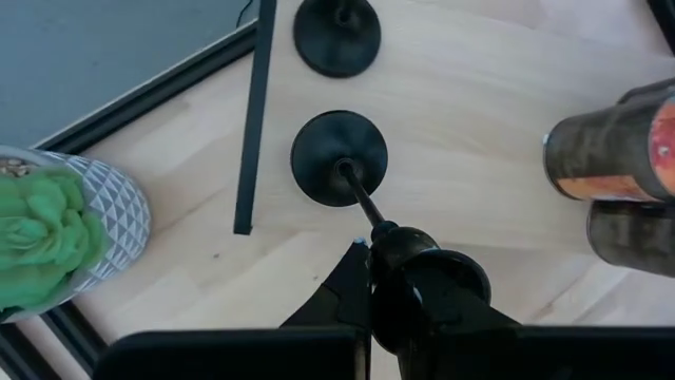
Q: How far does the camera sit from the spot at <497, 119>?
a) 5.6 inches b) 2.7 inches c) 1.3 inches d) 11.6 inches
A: d)
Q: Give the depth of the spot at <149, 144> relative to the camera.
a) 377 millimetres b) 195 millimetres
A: a)
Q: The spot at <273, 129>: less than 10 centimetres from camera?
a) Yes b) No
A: b)
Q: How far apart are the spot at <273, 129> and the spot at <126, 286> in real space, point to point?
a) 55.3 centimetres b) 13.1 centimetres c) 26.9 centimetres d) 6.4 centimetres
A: c)
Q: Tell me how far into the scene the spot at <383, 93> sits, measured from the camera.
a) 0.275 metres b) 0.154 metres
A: a)
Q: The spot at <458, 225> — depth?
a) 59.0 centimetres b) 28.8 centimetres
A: b)
